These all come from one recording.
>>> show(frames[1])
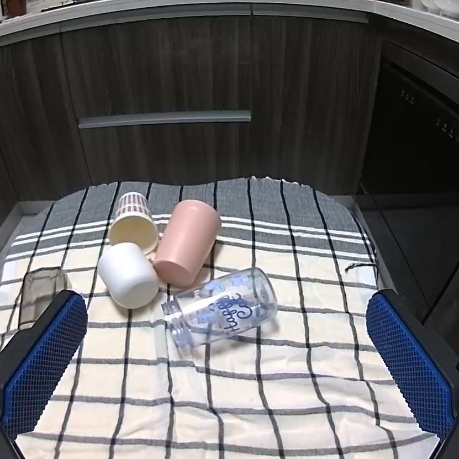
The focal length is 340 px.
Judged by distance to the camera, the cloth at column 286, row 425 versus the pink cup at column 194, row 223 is closer.
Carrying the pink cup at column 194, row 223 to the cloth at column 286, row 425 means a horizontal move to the right in the frame.
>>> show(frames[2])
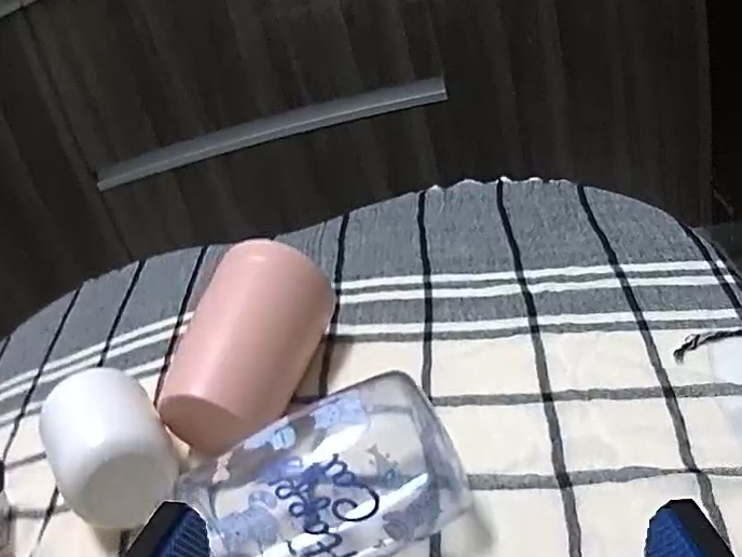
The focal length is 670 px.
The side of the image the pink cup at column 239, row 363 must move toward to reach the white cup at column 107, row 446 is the left.
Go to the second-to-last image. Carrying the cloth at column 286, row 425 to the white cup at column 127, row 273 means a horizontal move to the left in the frame.
